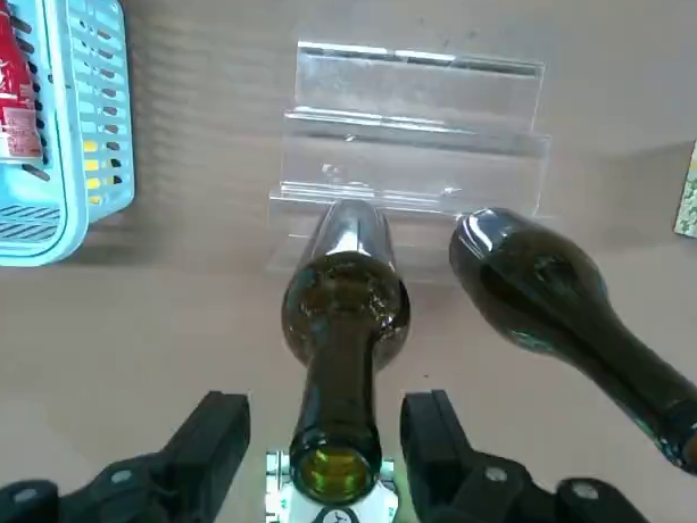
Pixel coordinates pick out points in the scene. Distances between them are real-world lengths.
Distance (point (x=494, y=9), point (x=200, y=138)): 38.7 centimetres.
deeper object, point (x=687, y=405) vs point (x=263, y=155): Point (x=263, y=155).
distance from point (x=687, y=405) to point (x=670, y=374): 2.2 centimetres.
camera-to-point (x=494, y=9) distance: 51.3 centimetres.
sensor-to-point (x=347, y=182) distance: 56.7 centimetres.
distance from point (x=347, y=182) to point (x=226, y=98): 18.1 centimetres.
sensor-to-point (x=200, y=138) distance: 55.8 centimetres.
